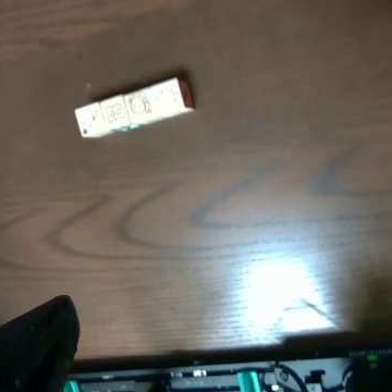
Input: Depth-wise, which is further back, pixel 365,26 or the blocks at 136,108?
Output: blocks at 136,108
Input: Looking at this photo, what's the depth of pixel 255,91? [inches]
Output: 13.8
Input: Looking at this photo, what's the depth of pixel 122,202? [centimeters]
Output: 42.3
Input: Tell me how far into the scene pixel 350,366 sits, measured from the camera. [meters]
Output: 0.335
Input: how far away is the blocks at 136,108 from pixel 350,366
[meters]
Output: 0.336
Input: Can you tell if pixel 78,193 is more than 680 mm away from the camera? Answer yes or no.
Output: no
